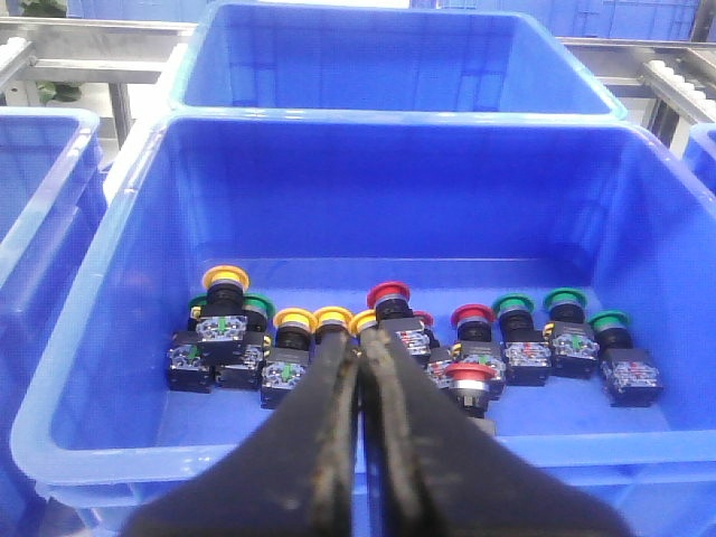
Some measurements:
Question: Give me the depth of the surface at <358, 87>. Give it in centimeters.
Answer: 78.9 cm

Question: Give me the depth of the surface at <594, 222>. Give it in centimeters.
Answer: 54.9 cm

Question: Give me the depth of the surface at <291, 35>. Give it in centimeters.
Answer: 74.2 cm

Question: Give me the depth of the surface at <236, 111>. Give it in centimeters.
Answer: 47.3 cm

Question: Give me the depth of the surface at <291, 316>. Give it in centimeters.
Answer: 46.7 cm

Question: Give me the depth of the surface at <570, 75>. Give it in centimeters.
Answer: 61.0 cm

